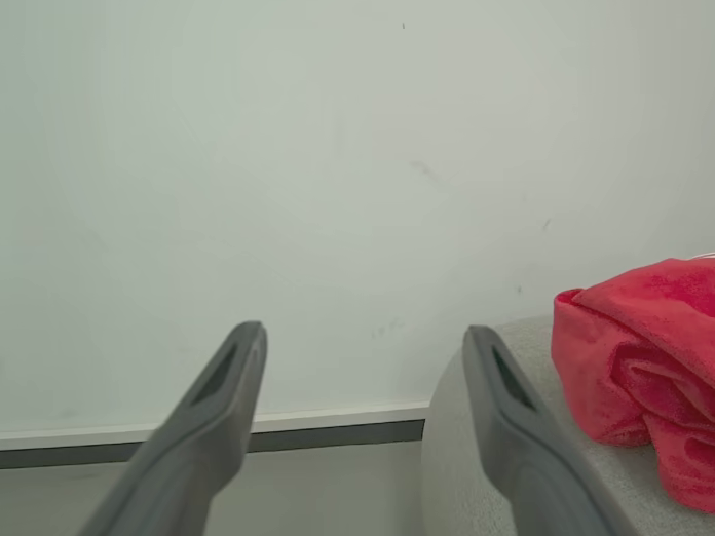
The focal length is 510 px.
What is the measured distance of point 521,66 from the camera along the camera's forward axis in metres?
0.590

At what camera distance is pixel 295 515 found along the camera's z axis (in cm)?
68.0

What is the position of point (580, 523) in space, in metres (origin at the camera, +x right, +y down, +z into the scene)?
(0.029, 0.033, 0.061)

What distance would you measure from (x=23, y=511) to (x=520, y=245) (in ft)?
2.702

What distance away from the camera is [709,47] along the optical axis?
0.578m

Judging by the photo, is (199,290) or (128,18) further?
(199,290)

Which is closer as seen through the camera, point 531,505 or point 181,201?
point 531,505

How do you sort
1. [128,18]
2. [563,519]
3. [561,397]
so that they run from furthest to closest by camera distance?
[128,18]
[561,397]
[563,519]

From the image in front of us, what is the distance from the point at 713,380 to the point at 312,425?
24.82 inches

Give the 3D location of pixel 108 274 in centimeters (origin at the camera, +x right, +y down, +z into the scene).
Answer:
(-33.8, 0.9, 68.2)

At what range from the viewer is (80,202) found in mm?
645

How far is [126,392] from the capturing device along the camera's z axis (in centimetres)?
75.6

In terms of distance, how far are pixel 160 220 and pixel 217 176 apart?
0.097 m

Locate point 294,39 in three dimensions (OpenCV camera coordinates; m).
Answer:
(-0.071, -0.255, 0.578)

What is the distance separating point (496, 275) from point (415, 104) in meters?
0.254

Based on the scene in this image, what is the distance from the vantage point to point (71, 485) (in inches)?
30.14

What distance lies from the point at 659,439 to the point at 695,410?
0.024 meters

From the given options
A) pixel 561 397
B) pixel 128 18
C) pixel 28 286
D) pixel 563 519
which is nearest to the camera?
pixel 563 519

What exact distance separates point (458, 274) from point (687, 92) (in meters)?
0.352

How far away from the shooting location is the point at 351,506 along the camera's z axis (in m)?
0.688

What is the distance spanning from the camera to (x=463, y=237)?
2.192ft

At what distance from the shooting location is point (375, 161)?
630mm

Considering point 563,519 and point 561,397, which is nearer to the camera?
point 563,519
